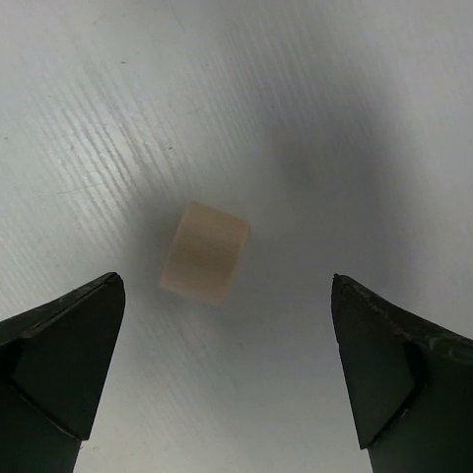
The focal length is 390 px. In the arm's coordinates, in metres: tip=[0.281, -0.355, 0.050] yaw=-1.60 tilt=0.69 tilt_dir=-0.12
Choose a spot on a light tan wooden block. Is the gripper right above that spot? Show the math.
Light tan wooden block: pixel (211, 236)
Where the gripper would land: (224, 270)
Offset right in the picture ≈ -0.006 m
Offset up in the picture ≈ 0.014 m
Picture right, in the arm's axes = (cos(yaw), sin(yaw)) = (cos(-1.60), sin(-1.60)) = (-0.029, -1.000)
Picture up, in the arm's axes = (-sin(yaw), cos(yaw)) = (1.000, -0.029)
Move = offset right × picture right + offset up × picture up = -0.006 × (-0.029, -1.000) + 0.014 × (1.000, -0.029) = (0.014, 0.006) m
Target = tip + move = (0.281, -0.355) + (0.014, 0.006) = (0.295, -0.349) m
Length of the move = √(0.014² + 0.006²) = 0.015 m
Lined up (within 0.02 m)? 0.015 < 0.02, so yes
